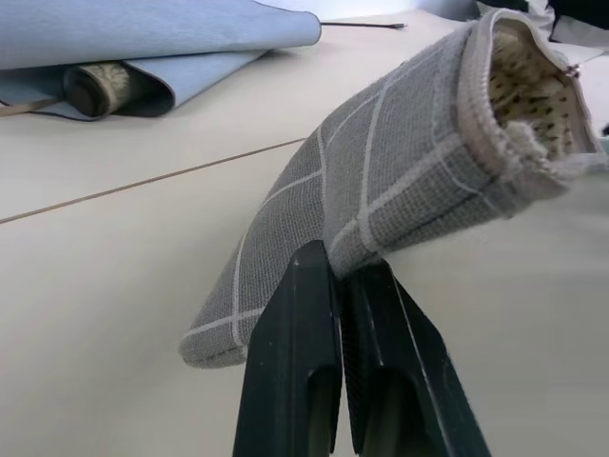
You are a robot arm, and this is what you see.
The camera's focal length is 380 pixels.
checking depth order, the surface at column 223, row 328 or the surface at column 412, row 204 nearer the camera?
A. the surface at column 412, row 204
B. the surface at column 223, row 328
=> A
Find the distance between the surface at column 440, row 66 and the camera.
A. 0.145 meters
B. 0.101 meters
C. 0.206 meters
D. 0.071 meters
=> D
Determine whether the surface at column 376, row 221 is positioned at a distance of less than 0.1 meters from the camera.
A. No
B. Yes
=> B
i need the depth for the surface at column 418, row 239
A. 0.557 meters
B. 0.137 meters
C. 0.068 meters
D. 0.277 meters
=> C
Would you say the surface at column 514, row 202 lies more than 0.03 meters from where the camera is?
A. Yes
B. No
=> A
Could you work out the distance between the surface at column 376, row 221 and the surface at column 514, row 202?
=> 0.023 meters
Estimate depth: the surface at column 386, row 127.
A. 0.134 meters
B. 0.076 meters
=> B
